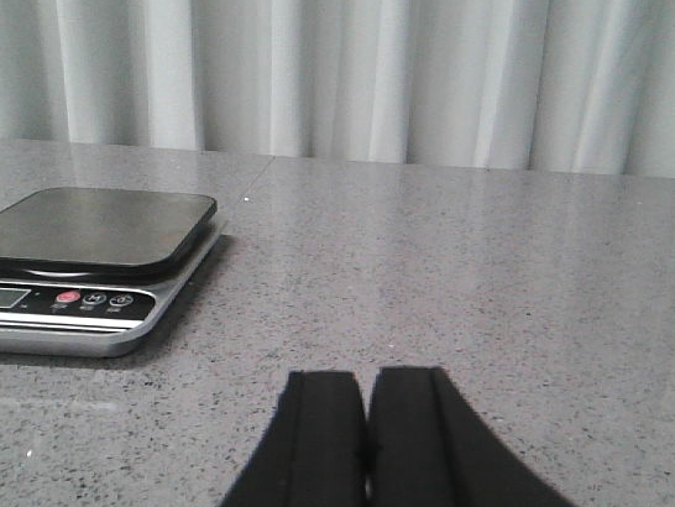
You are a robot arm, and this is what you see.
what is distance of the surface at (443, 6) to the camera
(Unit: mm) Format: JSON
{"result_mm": 725}
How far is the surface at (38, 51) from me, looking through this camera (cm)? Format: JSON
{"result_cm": 78.7}
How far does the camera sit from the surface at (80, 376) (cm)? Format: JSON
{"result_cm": 30.9}
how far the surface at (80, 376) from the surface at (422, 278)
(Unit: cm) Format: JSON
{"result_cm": 23.3}
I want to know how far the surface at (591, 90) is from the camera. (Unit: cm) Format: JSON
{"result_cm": 73.9}
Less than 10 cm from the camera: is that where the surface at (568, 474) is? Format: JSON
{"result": false}
